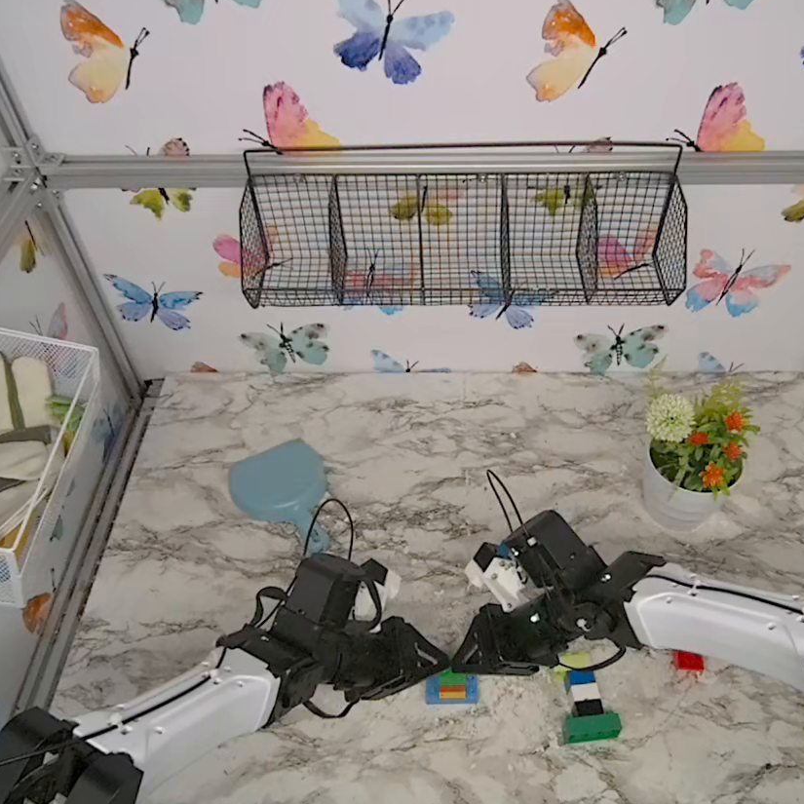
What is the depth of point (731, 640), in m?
0.562
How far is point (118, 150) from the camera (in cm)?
95.0
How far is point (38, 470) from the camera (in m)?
0.751
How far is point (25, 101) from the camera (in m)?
0.905
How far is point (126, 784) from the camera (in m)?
0.437
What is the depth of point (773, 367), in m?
1.254
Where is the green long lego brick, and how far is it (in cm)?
(580, 727), 85.8 cm
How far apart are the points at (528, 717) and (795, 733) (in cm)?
31.7
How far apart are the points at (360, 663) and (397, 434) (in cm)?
49.5
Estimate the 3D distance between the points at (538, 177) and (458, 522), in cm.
48.0
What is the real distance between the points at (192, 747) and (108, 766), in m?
0.090
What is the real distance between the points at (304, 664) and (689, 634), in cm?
33.1
